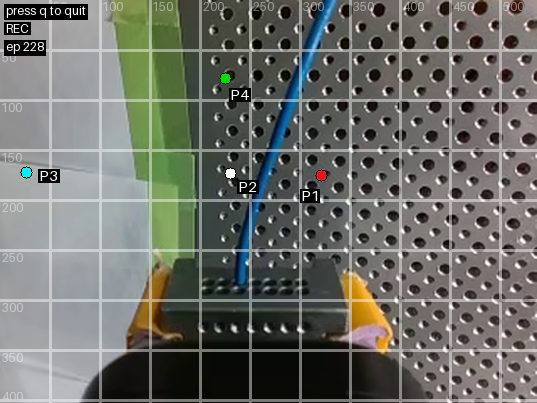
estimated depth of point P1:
38 cm.
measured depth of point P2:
39 cm.
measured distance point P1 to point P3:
26 cm.
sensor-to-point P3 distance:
44 cm.
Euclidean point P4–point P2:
7 cm.
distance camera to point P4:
37 cm.
